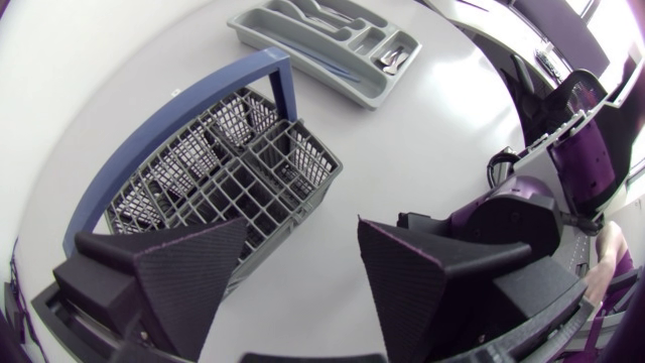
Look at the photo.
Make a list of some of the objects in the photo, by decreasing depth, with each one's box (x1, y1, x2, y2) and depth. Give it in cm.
1. silver spoon: [379, 46, 404, 67]; 44.6 cm
2. gray cutlery tray: [228, 0, 421, 110]; 38.7 cm

